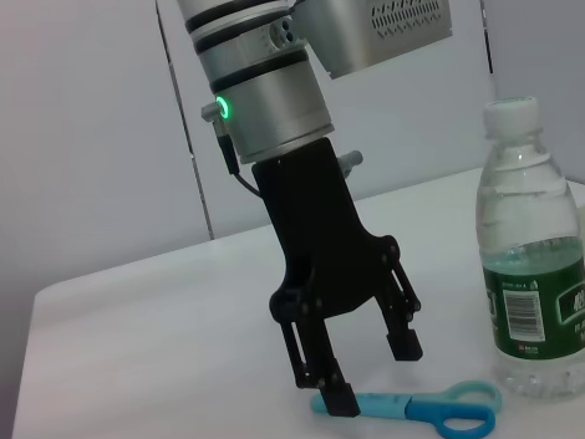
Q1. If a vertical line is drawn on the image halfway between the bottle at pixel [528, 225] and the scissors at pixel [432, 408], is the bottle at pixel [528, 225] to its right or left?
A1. Right.

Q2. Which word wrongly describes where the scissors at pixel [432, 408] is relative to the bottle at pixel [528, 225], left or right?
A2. Right.

